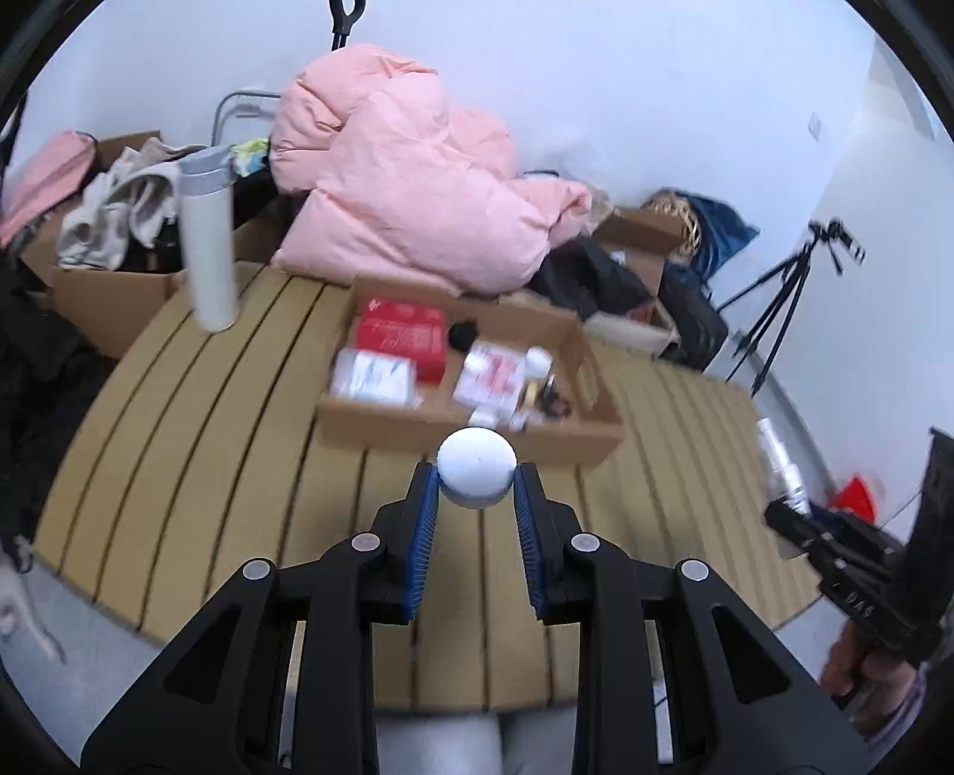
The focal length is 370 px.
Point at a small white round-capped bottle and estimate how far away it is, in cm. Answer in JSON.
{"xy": [476, 465], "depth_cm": 11.8}
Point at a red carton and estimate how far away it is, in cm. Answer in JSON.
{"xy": [403, 334], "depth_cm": 40.8}
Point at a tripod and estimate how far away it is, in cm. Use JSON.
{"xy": [781, 298], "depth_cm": 87.9}
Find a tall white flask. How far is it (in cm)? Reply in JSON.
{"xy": [206, 239], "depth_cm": 29.0}
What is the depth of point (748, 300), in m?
1.119
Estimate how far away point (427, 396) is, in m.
0.402
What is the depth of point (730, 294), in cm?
114.0
